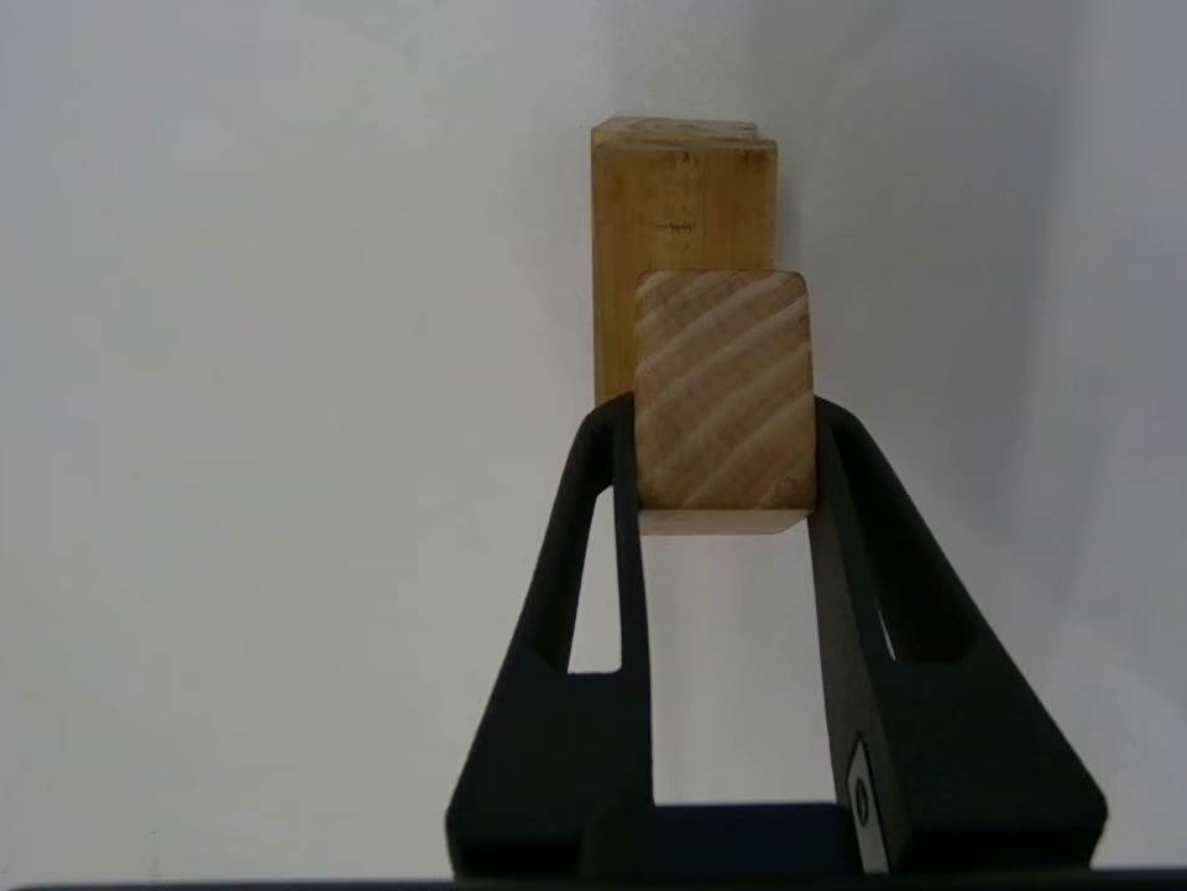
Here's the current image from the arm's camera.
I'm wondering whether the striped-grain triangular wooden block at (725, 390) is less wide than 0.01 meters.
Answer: Nope
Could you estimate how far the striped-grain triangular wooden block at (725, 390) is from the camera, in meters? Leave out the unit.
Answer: 0.11
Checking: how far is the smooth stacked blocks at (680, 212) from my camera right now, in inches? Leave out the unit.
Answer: 5
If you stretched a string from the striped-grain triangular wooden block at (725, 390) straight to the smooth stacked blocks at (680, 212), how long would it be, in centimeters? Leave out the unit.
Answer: 3
